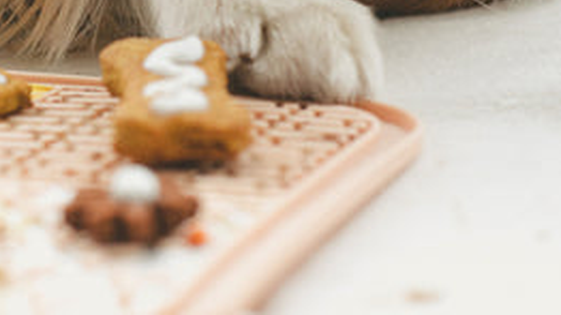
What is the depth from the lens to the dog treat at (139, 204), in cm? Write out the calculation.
Edge pixels: (65, 205), (198, 205)
True span across the view ≈ 3.2 cm
Span in the image = 198 − 65 = 133 px
Focal length ≈ 2820 px
Depth = focal length × true span / span in the image = 2820 × 3.2 / 133 = 67.8 cm
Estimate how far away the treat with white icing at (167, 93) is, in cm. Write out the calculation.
Edge pixels: (111, 119), (252, 119)
True span across the view ≈ 3.7 cm
Span in the image = 252 − 111 = 141 px
Depth = focal length × true span / span in the image = 2820 × 3.7 / 141 = 74.0 cm
